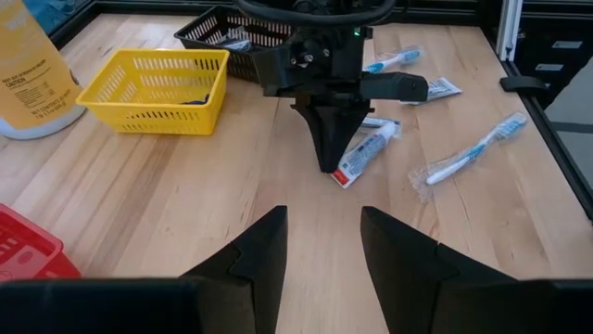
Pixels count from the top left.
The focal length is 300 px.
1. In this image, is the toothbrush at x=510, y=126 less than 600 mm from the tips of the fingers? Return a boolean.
true
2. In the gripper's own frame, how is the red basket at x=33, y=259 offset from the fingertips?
left 252 mm; down 113 mm; forward 128 mm
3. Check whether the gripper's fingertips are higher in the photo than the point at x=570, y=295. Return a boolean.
true
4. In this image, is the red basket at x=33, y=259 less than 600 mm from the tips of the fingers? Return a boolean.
true
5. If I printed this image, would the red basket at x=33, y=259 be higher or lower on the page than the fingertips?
lower
